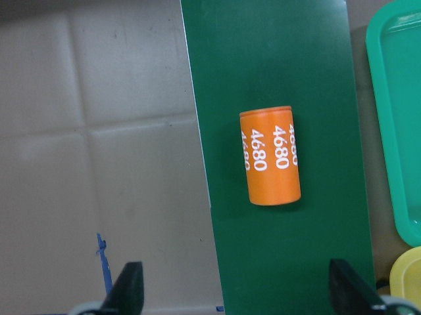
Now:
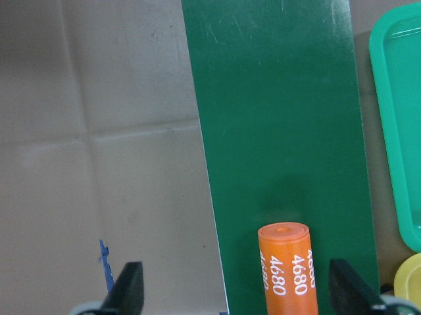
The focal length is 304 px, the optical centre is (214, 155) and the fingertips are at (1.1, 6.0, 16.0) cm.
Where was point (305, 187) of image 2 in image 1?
[302, 183]
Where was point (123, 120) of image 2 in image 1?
[122, 113]
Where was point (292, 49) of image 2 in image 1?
[289, 42]
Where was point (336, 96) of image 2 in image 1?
[332, 89]
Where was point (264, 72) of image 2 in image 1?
[260, 65]
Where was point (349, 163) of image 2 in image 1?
[345, 158]
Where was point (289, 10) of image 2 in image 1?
[287, 3]
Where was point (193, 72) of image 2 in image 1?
[191, 65]
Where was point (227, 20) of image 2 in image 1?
[226, 9]
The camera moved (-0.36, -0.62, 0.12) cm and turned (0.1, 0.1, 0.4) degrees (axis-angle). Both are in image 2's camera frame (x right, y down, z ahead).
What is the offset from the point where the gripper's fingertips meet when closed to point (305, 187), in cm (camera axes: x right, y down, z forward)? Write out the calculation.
Same point in image 1: (302, 183)
Lens distortion: small
Corrected for the turn = (302, 183) rotated by (-0.1, -0.1, -0.4) degrees = (302, 183)
Disparity in y = 183 - 187 = -4 px, too small to triangulate
Depth ~ 28.7 cm
Right of the camera = (x - centre x) * depth / focal length = (305 - 214) * 28.7 / 304 = 8.6 cm
Down from the camera = (y - centre y) * depth / focal length = (187 - 155) * 28.7 / 304 = 3.0 cm
From the fingertips = (right, down, depth) - fingertips = (8.6, 3.0, 28.7) - (1.1, 6.0, 16.0) = (7.5, -3.0, 12.7) cm
Would closing now pinch that exact spot? no
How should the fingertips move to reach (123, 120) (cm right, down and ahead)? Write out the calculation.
Same point in image 1: (122, 113)
Lens distortion: small
Corrected for the turn = (122, 113) rotated by (-0.1, -0.1, -0.4) degrees = (121, 114)
Disparity in y = 114 - 120 = -6 px, too small to triangulate
Depth ~ 37.4 cm
Right of the camera = (x - centre x) * depth / focal length = (123 - 214) * 37.4 / 304 = -11.2 cm
Down from the camera = (y - centre y) * depth / focal length = (120 - 155) * 37.4 / 304 = -4.3 cm
From the fingertips = (right, down, depth) - fingertips = (-11.2, -4.3, 37.4) - (1.1, 6.0, 16.0) = (-12.3, -10.3, 21.4) cm
Would closing now pinch that exact spot? no
